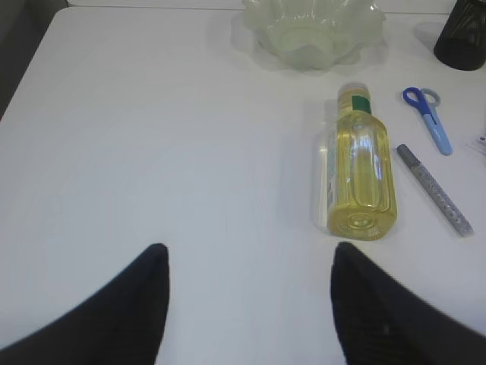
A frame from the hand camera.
Tell me how much farther the gripper must advance to line up with the bottle. Use meters.

0.251m

Estimate how far the bottle sits to the left or right of the gripper tips. Use meters.

0.111m right

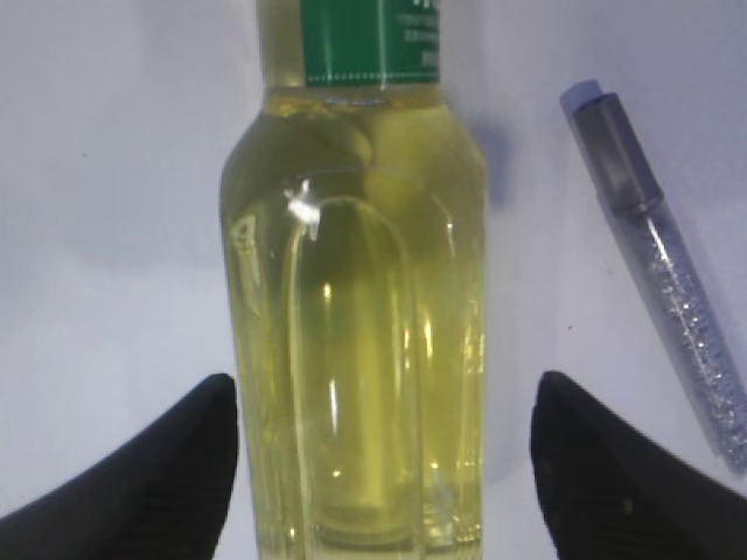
Tell me how much farther the gripper must advance to line up with the silver glue. Use meters.

0.052m

Estimate how far the silver glue sits to the left or right of the gripper tips. Use meters.

0.082m right

